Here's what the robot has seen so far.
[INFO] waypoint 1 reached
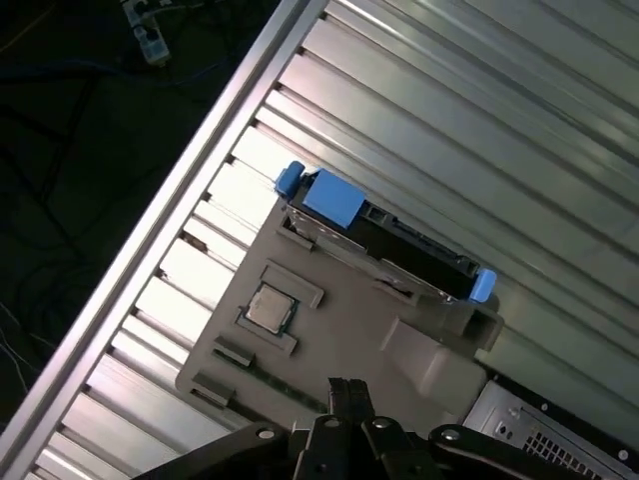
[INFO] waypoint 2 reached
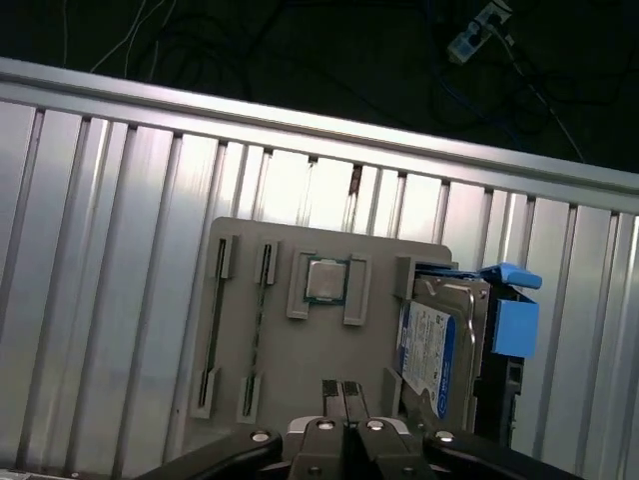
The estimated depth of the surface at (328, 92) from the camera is 1117 millimeters.
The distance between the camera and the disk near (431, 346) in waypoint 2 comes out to 251 millimeters.
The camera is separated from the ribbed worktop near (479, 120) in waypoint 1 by 359 millimeters.
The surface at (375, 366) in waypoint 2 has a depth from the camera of 333 millimeters.
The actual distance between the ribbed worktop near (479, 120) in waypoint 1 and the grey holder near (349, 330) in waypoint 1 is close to 224 millimeters.
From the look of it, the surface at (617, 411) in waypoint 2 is 347 millimeters from the camera.
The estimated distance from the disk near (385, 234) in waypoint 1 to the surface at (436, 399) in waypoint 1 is 91 millimeters.
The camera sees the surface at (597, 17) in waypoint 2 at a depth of 1161 millimeters.
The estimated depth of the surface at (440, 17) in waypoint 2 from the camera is 1131 millimeters.
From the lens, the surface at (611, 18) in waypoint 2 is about 1164 millimeters away.
